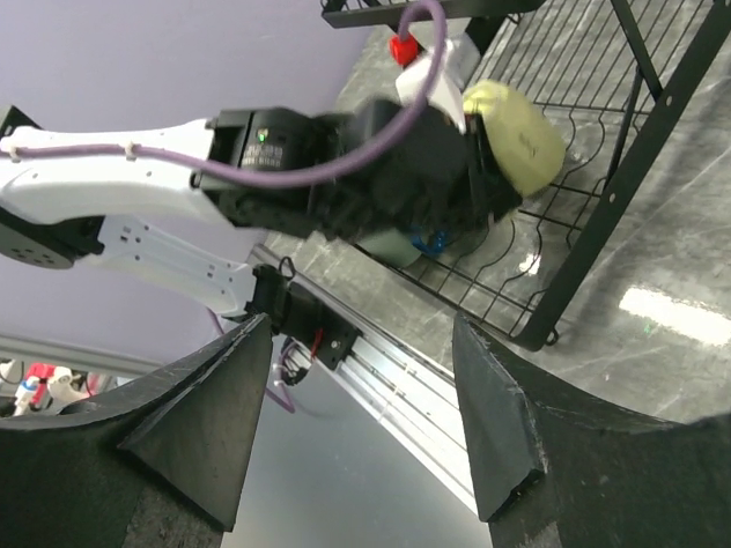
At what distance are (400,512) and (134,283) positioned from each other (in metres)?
0.604

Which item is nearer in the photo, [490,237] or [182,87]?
[490,237]

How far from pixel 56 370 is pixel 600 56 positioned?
4.638ft

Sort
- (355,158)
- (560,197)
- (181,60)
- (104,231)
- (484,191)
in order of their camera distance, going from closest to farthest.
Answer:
(355,158)
(484,191)
(104,231)
(560,197)
(181,60)

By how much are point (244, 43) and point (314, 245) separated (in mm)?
376

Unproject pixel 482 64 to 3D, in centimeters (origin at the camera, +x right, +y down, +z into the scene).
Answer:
(16.6, -29.7, 63.5)

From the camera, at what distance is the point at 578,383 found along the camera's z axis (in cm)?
40.5

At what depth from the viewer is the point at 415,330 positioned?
561 mm

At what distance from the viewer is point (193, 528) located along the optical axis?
0.291 feet

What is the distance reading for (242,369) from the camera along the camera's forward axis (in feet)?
0.386

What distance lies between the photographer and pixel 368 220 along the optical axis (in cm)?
32.6

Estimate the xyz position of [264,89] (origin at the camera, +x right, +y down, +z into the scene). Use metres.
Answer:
(-0.186, -0.339, 0.835)

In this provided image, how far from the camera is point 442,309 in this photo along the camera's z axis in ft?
1.781

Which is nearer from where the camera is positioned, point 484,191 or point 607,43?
point 484,191

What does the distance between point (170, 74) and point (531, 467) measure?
0.839m

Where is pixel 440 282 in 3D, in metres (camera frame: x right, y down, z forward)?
(0.092, 0.011, 0.560)

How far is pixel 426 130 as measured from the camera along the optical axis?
0.896ft

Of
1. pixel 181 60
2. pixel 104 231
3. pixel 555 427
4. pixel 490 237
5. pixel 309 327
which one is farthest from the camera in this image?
pixel 181 60

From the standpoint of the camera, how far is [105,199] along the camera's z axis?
0.346 metres

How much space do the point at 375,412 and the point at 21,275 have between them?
595mm

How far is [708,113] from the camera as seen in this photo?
1.313 ft

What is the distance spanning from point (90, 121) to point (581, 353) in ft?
2.478

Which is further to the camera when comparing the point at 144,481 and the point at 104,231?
the point at 104,231
